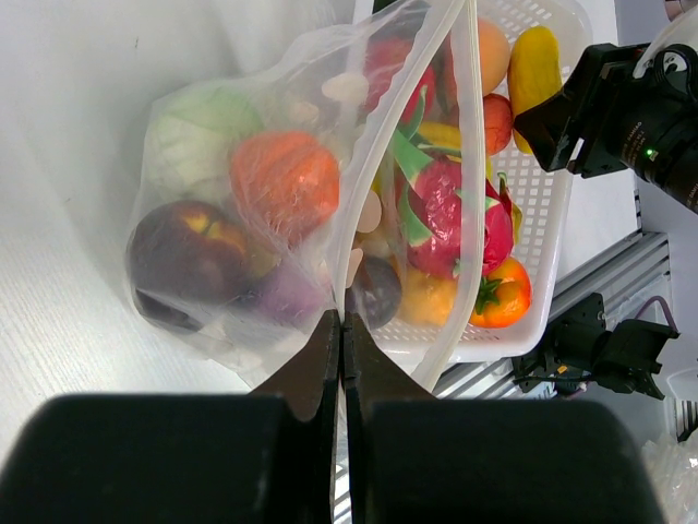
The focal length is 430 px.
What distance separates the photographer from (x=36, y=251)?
30.6cm

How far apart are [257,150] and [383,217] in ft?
0.374

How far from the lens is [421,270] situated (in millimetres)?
343

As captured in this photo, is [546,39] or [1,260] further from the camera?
[546,39]

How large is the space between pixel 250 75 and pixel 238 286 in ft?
0.657

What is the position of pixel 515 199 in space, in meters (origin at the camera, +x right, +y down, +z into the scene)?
(0.178, -0.072, 0.458)

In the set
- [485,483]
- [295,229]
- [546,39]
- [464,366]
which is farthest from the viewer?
[464,366]

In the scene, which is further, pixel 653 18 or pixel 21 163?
pixel 653 18

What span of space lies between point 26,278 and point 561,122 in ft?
1.385

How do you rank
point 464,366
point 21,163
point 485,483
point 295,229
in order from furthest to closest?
point 464,366, point 21,163, point 295,229, point 485,483

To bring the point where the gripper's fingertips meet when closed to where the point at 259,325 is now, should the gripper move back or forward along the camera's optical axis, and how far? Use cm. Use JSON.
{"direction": "forward", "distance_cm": 9.7}

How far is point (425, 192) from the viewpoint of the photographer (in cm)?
30.5

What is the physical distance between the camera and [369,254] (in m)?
0.340

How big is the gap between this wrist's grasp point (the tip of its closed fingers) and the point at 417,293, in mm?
216

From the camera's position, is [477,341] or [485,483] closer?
[485,483]

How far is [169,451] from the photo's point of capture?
0.099 ft

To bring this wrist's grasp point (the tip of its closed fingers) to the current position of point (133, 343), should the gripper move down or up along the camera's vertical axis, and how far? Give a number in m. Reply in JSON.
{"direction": "down", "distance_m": 0.044}

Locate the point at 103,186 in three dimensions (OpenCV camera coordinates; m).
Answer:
(-0.189, -0.061, 0.321)

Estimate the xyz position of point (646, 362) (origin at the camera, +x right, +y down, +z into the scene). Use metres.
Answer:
(0.342, 0.112, 0.487)

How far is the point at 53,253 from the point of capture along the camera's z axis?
0.311 meters

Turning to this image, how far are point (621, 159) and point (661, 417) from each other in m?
0.728

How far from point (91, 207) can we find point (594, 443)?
0.364 m

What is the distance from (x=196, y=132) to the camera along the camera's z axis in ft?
0.909

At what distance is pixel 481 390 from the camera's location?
555 mm

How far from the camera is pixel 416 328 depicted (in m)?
0.371

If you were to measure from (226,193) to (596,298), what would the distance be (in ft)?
1.928

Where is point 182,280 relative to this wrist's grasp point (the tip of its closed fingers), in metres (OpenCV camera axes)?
(-0.100, -0.011, 0.108)
